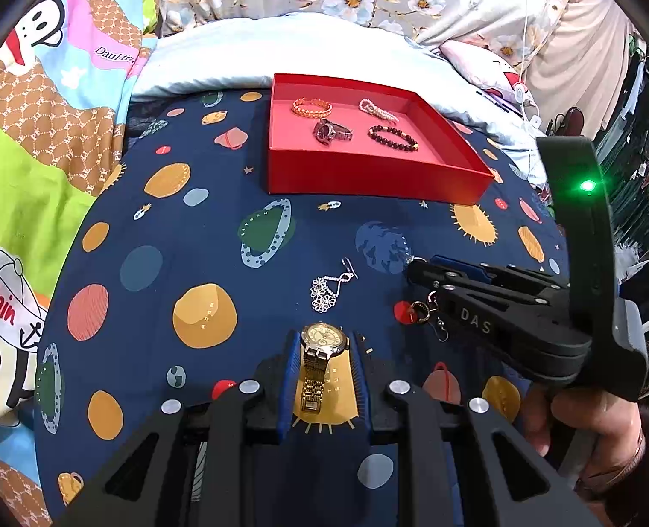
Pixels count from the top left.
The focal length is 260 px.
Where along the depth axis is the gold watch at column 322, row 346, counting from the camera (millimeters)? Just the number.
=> 114
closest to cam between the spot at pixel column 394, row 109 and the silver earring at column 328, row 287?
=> silver earring at column 328, row 287
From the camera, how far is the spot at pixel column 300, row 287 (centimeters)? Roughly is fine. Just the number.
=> 19
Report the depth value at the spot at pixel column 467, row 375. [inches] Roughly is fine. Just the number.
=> 7
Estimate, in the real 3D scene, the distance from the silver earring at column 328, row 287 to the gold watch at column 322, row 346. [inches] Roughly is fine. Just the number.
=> 3
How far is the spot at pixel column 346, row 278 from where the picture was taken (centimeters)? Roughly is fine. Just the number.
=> 20
